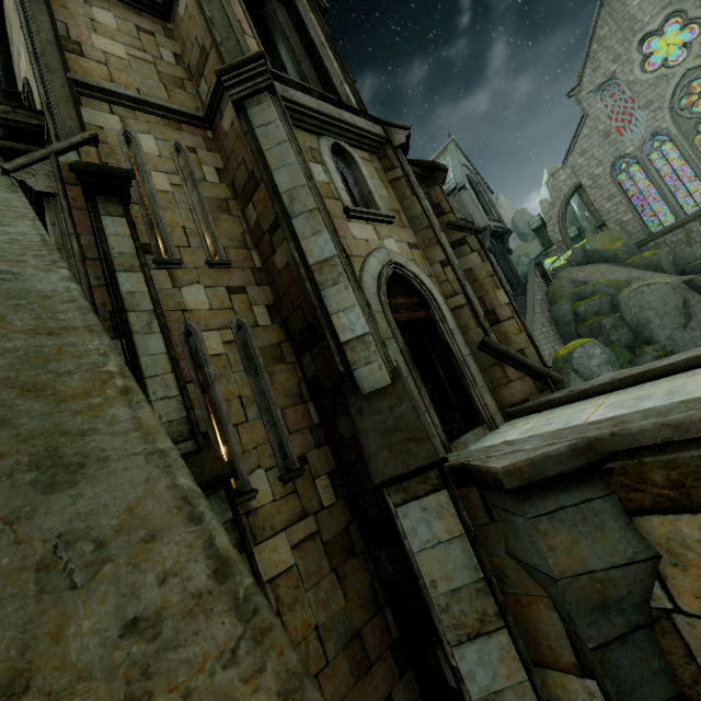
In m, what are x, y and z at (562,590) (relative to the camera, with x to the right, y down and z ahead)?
(2.10, 2.38, 3.47)

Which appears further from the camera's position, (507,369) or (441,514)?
(507,369)

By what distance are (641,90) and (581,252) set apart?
13059 millimetres

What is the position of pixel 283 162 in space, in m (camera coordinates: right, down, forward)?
(-1.16, -3.24, 6.05)

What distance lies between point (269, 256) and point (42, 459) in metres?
6.83

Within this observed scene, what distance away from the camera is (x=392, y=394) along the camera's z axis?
16.6 feet

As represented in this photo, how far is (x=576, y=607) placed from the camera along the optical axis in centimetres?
342

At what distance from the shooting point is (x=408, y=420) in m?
4.69

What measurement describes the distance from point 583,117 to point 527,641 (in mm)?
39019

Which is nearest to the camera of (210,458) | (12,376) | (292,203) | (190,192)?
(12,376)

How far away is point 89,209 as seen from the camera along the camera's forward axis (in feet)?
17.9

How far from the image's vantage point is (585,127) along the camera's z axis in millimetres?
29781

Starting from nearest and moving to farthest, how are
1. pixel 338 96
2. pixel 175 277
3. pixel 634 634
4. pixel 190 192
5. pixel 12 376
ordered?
pixel 12 376, pixel 634 634, pixel 175 277, pixel 190 192, pixel 338 96

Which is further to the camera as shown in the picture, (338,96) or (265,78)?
(338,96)

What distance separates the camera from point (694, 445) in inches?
115

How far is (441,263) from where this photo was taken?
832 centimetres

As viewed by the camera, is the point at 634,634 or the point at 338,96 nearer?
the point at 634,634

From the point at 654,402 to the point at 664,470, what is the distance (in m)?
1.83

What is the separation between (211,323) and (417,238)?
516cm

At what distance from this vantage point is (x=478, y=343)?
7.92 m

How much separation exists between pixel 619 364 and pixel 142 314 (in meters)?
20.1

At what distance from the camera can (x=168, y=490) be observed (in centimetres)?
96

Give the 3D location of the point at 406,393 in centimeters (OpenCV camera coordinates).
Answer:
(80, 62, 500)
